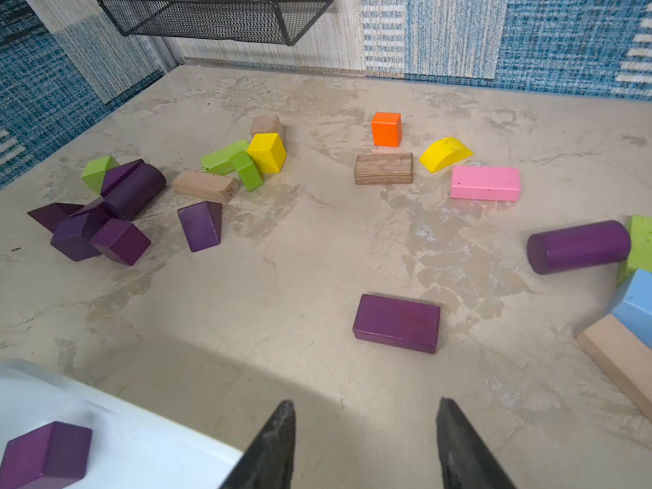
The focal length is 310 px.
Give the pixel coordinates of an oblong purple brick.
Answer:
(397, 323)

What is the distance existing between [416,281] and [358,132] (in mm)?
215

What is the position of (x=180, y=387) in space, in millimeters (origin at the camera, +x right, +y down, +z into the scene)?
(-105, 99, 246)

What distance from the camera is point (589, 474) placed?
0.15m

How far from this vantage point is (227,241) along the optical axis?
1.069 feet

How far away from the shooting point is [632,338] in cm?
16.9

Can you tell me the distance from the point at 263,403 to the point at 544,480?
0.18 meters

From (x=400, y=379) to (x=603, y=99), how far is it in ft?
1.25

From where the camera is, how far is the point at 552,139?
0.30 meters

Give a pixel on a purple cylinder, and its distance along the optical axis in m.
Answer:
[579,246], 0.200 m

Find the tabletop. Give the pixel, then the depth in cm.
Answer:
[303,268], 28.3 cm

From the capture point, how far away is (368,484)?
17.9 centimetres

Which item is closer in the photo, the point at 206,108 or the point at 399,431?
the point at 399,431

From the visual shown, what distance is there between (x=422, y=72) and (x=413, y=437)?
45.4 centimetres

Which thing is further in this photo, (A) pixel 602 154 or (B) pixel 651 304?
(A) pixel 602 154

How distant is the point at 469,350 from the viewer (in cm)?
20.6

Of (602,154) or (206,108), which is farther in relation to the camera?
(206,108)

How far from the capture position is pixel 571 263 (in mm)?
203

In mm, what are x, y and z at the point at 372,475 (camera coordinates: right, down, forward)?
(29, 128, 181)

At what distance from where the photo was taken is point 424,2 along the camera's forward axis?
0.40 meters
